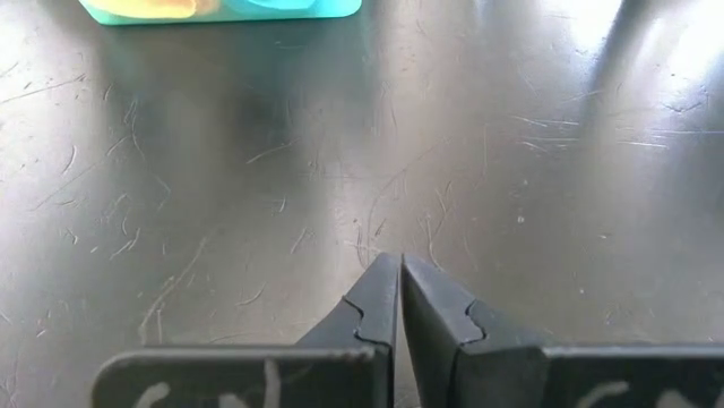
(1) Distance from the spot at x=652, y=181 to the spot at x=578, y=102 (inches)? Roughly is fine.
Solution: 3 in
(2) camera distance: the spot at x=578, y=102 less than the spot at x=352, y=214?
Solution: No
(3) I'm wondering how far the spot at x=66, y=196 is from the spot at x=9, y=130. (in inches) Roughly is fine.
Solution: 3 in
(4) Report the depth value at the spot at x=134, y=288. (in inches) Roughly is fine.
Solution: 7 in
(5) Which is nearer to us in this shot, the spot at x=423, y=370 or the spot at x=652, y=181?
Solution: The spot at x=423, y=370
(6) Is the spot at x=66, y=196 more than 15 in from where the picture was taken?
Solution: No
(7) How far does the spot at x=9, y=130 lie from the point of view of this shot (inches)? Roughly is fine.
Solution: 10 in
